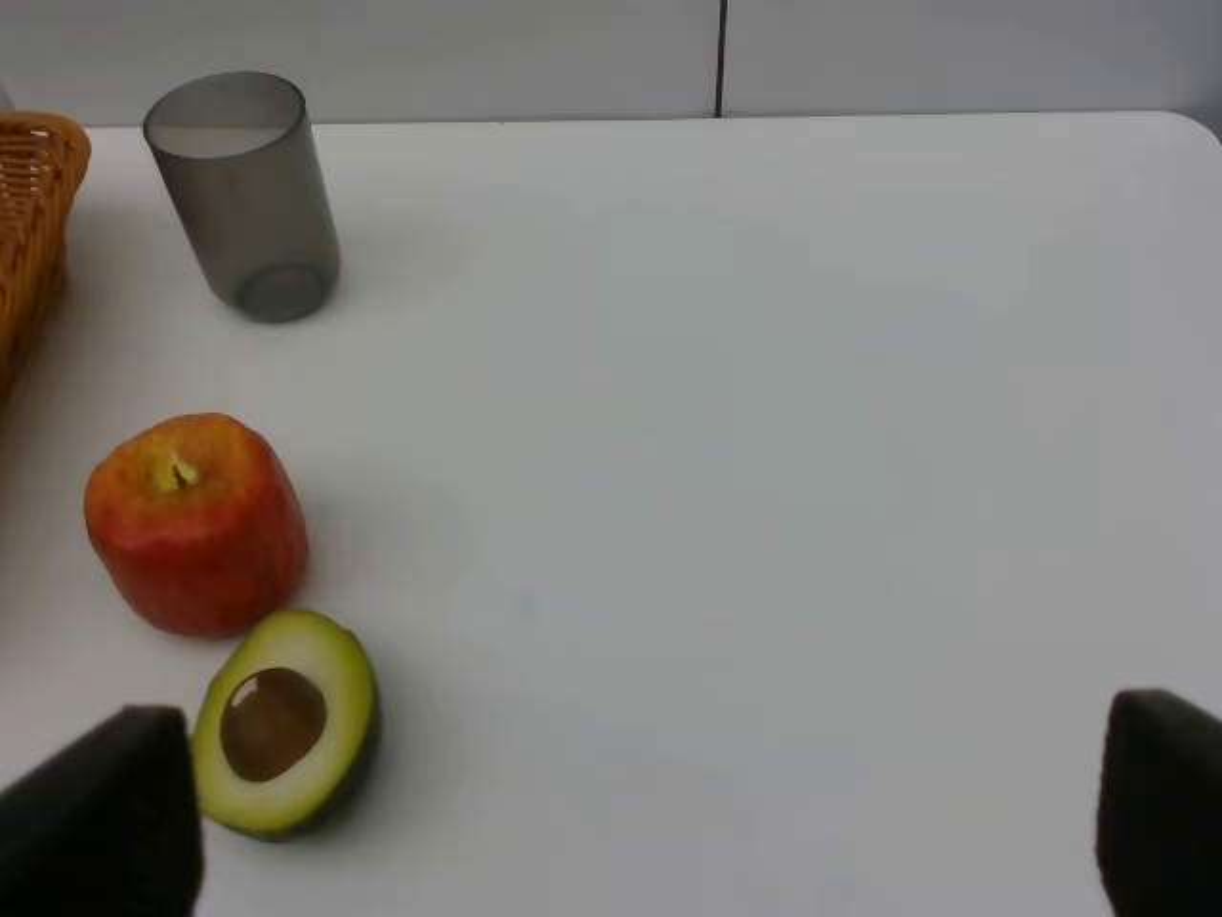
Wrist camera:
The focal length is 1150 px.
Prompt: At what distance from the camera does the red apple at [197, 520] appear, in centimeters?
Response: roughly 40.1 centimeters

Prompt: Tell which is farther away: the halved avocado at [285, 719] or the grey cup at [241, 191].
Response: the grey cup

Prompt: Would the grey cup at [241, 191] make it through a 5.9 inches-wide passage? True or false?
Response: true

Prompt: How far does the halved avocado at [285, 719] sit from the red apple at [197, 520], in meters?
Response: roughly 0.080 meters

